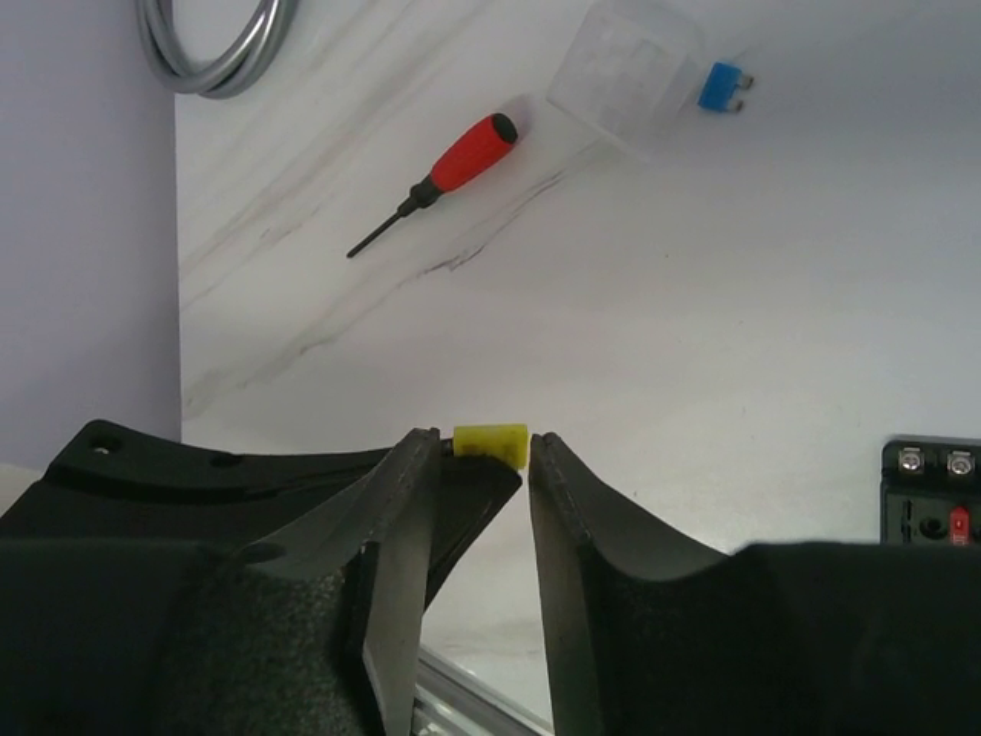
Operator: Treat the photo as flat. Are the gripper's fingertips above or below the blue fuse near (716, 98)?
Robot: Below
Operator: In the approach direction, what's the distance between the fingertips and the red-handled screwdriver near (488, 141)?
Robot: 8.7 in
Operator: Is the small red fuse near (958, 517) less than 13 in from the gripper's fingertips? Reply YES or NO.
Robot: YES
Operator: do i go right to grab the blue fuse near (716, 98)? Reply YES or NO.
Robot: YES
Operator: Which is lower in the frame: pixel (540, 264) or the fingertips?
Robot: The fingertips
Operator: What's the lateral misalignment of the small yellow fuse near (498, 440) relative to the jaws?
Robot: Right 0.3 in
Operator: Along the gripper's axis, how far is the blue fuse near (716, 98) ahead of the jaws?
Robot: 7.2 in
